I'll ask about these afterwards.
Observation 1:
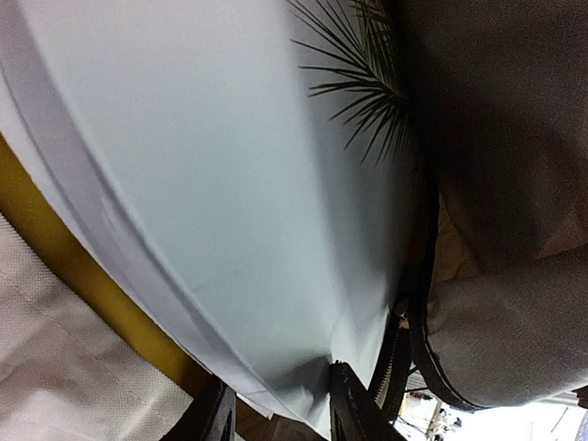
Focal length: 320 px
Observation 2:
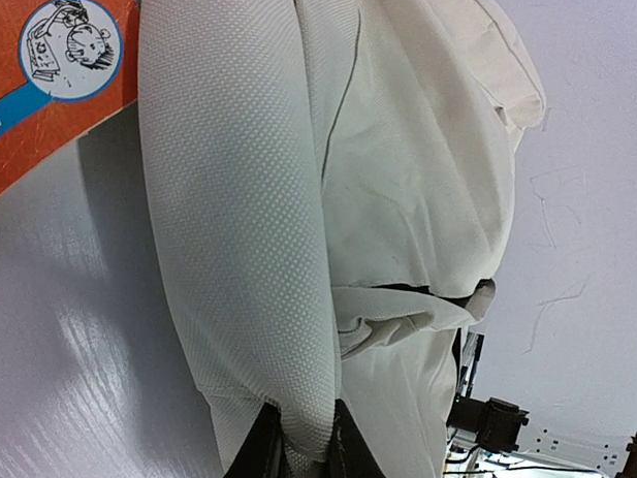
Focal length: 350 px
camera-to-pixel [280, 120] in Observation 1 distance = 82 millimetres
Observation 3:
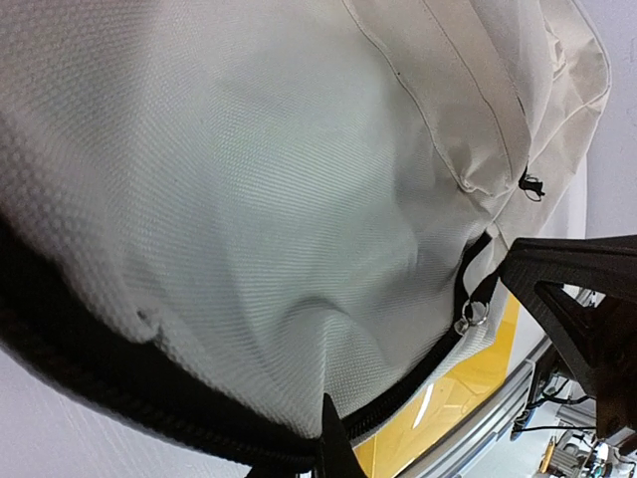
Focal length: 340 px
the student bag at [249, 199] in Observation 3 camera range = 116 millimetres
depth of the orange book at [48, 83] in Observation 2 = 50 millimetres
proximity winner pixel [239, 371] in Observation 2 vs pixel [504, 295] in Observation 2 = pixel [239, 371] in Observation 2
